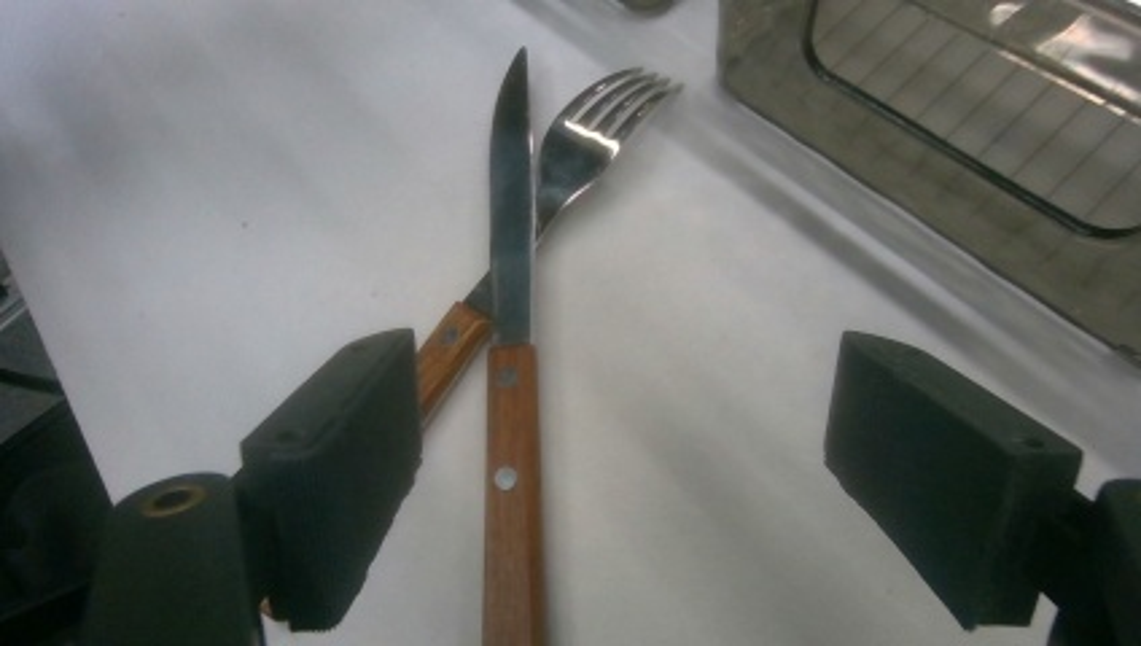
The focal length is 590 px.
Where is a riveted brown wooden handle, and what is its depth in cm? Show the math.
Position in the image: (512, 590)
Opposite edges: (488, 495), (539, 495)
Span in the image = 539 − 488 = 51 px
Actual span ≈ 1.3 cm
Depth = focal length × actual span ÷ span in the image = 590 × 1.3 ÷ 51 = 15.0 cm
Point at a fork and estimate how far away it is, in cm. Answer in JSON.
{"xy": [601, 119], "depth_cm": 17.9}
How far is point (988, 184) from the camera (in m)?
0.136
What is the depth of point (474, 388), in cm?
17.4
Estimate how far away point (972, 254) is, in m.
0.157
